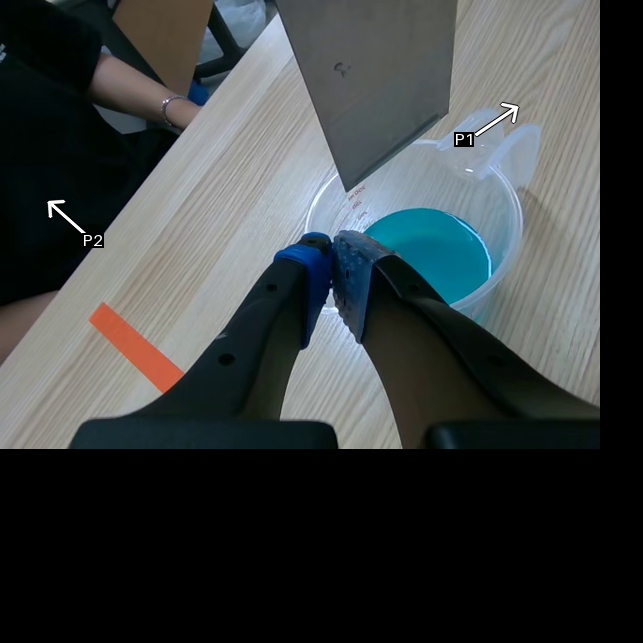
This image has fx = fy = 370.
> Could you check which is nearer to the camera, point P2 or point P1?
Point P1 is in front.
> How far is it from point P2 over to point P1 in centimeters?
My estimate is 52.7 centimeters.
